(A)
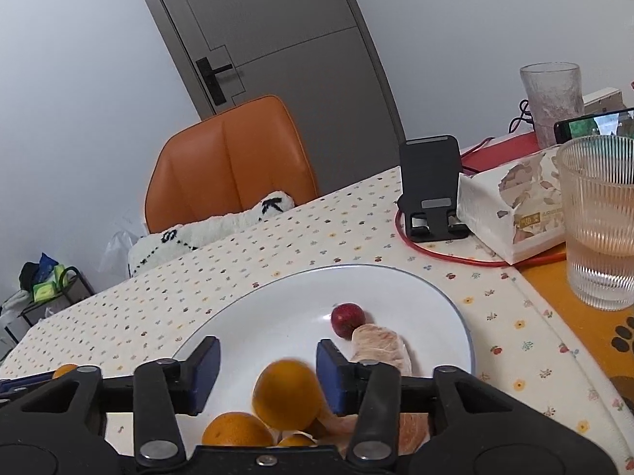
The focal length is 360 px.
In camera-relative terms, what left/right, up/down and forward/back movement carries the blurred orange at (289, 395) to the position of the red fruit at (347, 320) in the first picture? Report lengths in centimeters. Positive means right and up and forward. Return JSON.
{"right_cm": 4.5, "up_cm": 1.8, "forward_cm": 8.9}
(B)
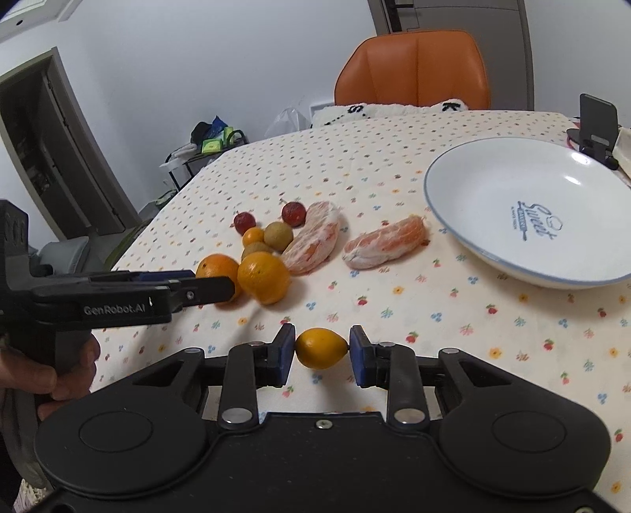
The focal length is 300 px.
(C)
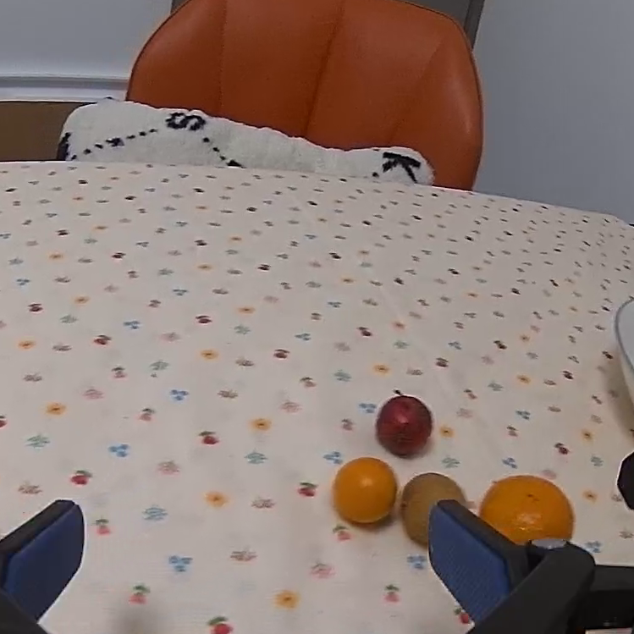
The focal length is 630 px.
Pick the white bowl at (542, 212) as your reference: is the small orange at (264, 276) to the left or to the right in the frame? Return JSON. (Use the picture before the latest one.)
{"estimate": "left"}
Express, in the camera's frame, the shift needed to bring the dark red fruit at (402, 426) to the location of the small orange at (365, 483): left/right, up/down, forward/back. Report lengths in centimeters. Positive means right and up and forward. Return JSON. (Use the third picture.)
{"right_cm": -2.2, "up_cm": -1.7, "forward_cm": -3.5}
